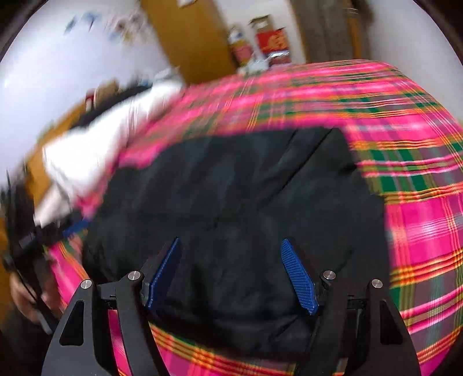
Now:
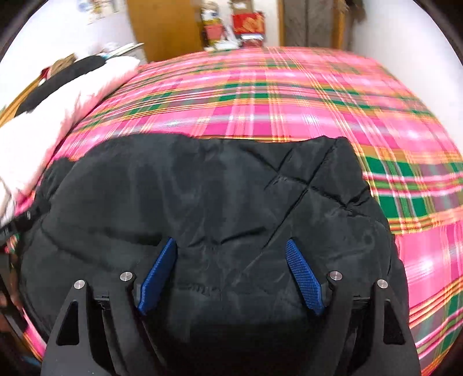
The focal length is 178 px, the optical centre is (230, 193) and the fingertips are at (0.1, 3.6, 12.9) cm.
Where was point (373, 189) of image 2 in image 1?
[373, 172]
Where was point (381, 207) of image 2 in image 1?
[380, 185]
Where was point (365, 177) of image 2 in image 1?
[367, 164]
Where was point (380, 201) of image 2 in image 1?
[380, 180]
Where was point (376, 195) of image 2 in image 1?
[375, 176]
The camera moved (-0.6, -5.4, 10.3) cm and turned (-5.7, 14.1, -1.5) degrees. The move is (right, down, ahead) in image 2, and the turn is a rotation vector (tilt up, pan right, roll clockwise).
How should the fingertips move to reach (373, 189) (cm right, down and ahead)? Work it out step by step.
Match in image 1: (373, 172)
Lens distortion: too large to triangulate
Estimated depth: about 19.2 cm
Right of the camera: about 20.2 cm
Down from the camera: about -0.7 cm
Offset = (right, down, depth) - fingertips = (20.2, -0.7, 19.2) - (0.1, 3.6, 12.9) = (20.1, -4.3, 6.3) cm
Between the fingers? no
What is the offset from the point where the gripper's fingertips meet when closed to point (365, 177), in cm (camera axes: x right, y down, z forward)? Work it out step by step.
Match in image 1: (367, 164)
Lens distortion: too large to triangulate
Estimated depth: about 20.4 cm
Right of the camera: about 19.8 cm
Down from the camera: about -2.4 cm
Offset = (right, down, depth) - fingertips = (19.8, -2.4, 20.4) - (0.1, 3.6, 12.9) = (19.7, -6.0, 7.5) cm
Between the fingers? no
